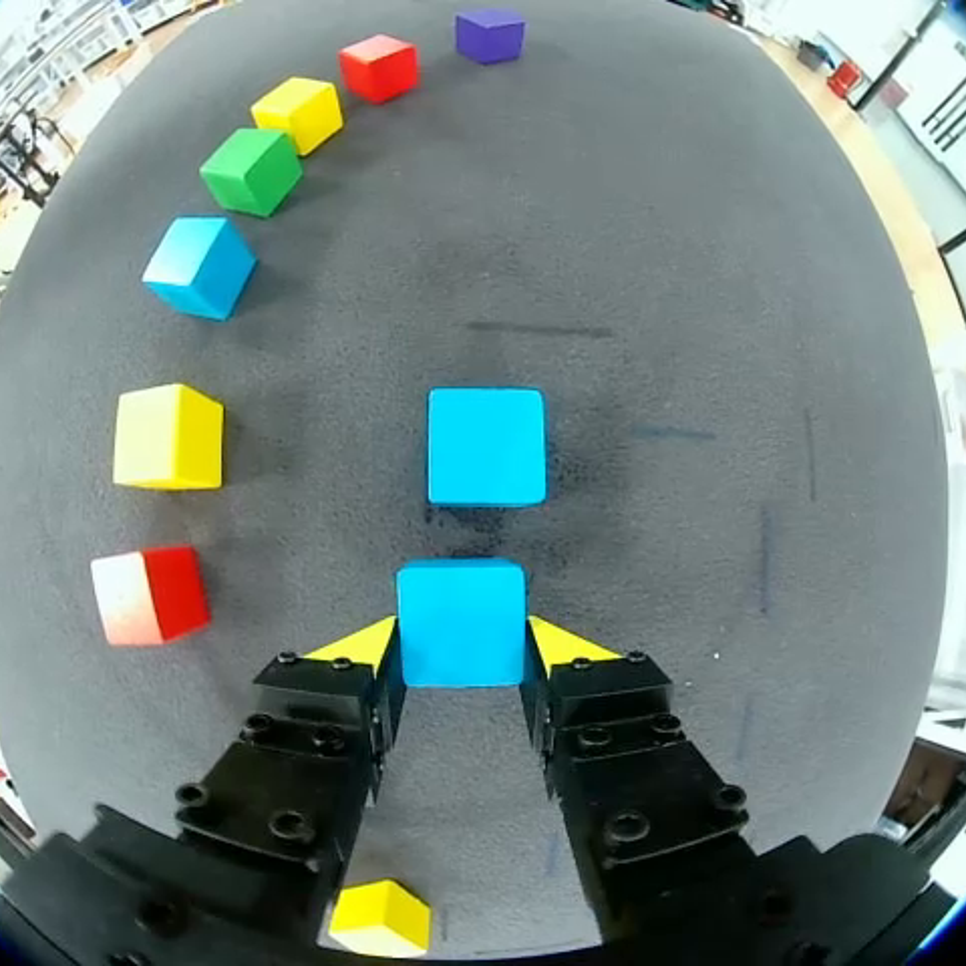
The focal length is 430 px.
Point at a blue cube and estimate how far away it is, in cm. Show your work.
Location: (461, 608)
Endpoints: (399, 623), (524, 623)
Apparent size = 524 - 399 = 125 px
True size ≈ 2.8 cm
Depth = focal length × true size / apparent size = 430 × 2.8 / 125 = 9.6 cm
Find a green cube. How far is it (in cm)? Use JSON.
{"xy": [252, 172], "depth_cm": 12.2}
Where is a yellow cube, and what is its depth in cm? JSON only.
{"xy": [168, 423], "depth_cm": 10.3}
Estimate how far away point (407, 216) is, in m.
0.147
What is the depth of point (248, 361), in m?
0.137
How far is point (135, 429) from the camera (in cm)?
10.2
